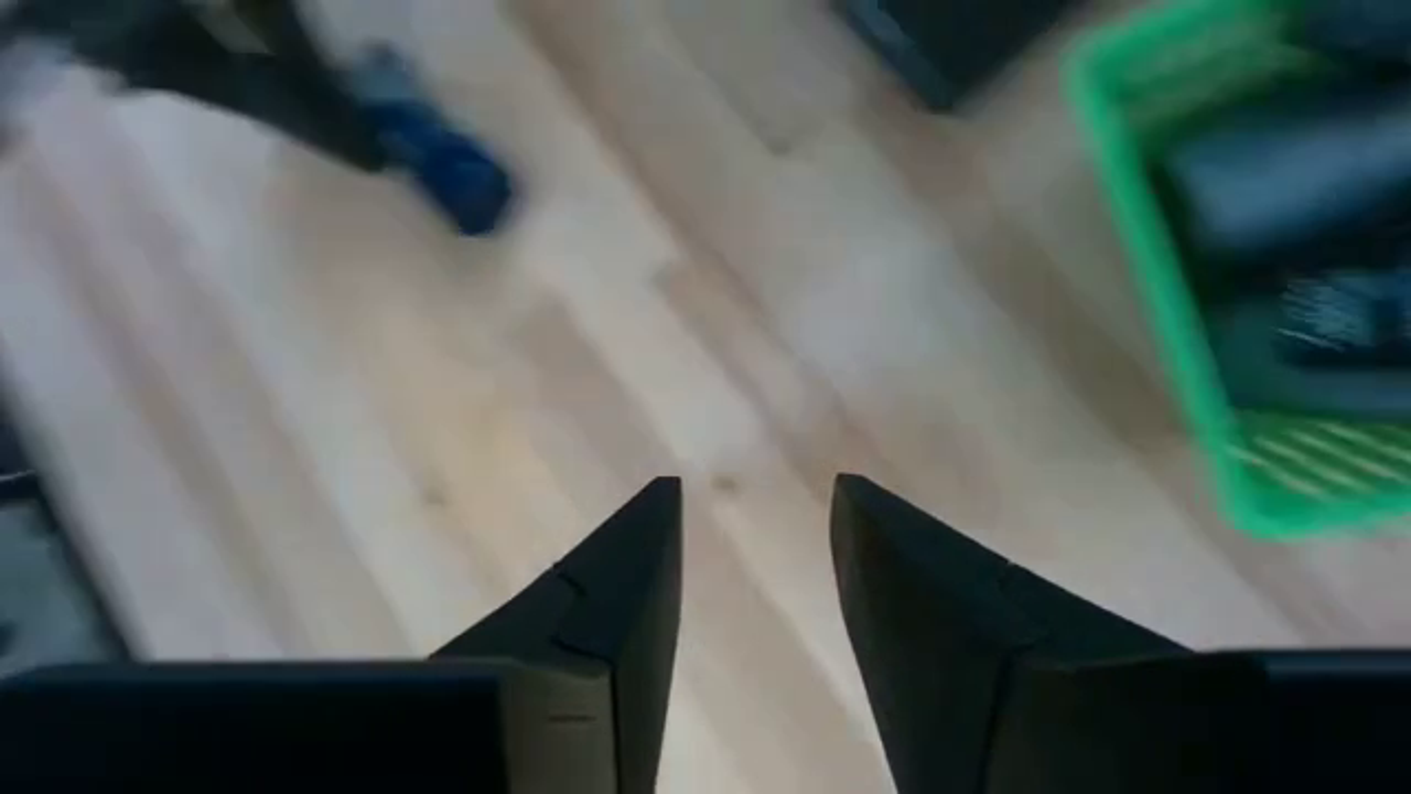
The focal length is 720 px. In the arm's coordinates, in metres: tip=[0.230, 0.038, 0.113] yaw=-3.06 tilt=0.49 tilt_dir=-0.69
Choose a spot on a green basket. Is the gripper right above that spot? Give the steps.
Green basket: pixel (1310, 473)
Spot straight below the gripper: (875, 443)
Error right in the image ≈ 0.098 m
Error up in the image ≈ 0.001 m
Image right, in the arm's axes = (cos(yaw), sin(yaw)) = (cos(-3.06), sin(-3.06)) = (-0.997, -0.082)
Image up, in the arm's axes = (-sin(yaw), cos(yaw)) = (0.082, -0.997)
Move = error right × image right + error up × image up = 0.098 × (-0.997, -0.082) + 0.001 × (0.082, -0.997) = (-0.098, -0.009) m
Goal = tip + move = (0.230, 0.038) + (-0.098, -0.009) = (0.132, 0.029) m
Distance to move = √((-0.098)² + (-0.009)²) = 0.098 m
Lined up (within 0.02 m)? 0.098 ≥ 0.02, so no
